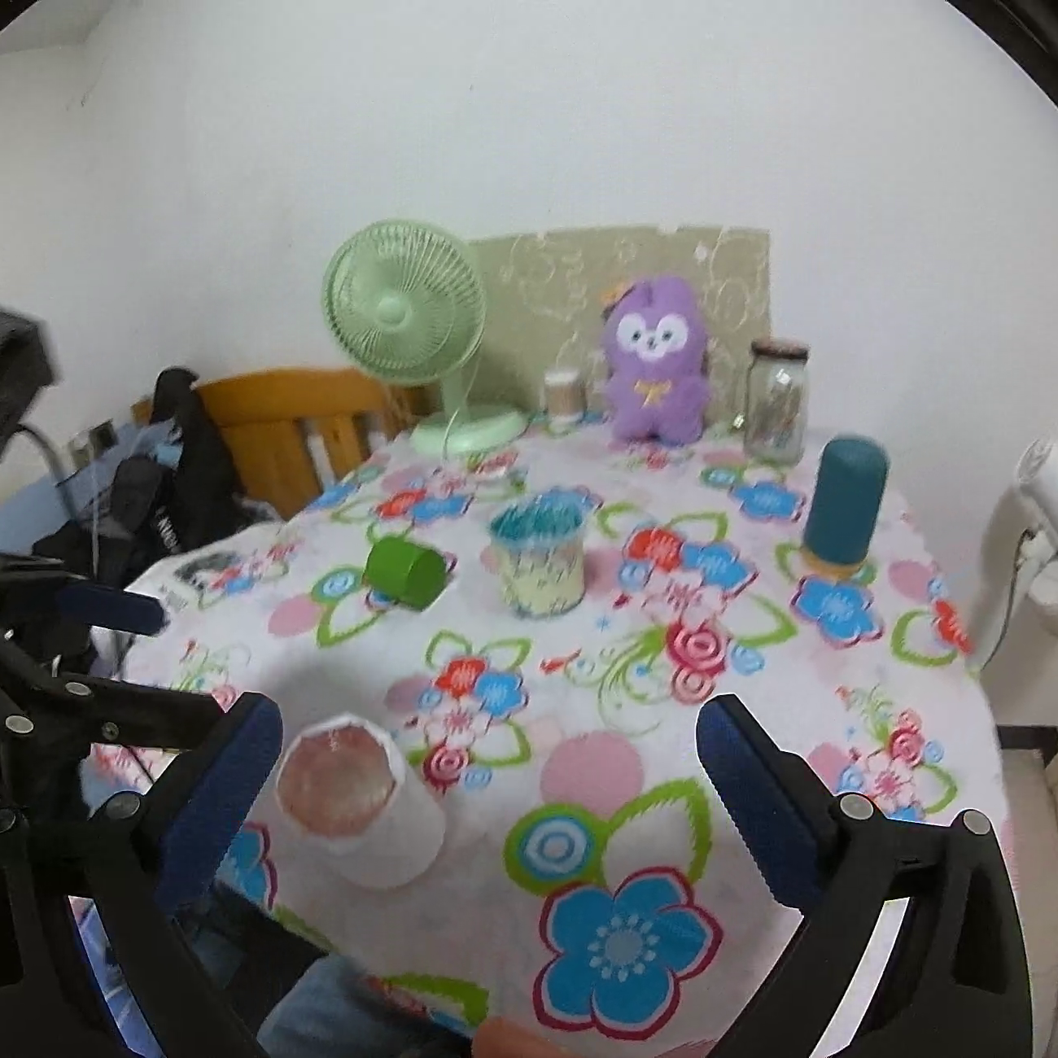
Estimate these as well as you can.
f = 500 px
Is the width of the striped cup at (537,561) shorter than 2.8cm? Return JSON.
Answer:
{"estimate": false}
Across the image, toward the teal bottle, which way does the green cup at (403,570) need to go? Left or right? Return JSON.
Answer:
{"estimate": "right"}
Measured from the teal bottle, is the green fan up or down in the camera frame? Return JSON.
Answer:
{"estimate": "up"}
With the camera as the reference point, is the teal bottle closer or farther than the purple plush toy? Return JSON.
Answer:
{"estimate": "closer"}
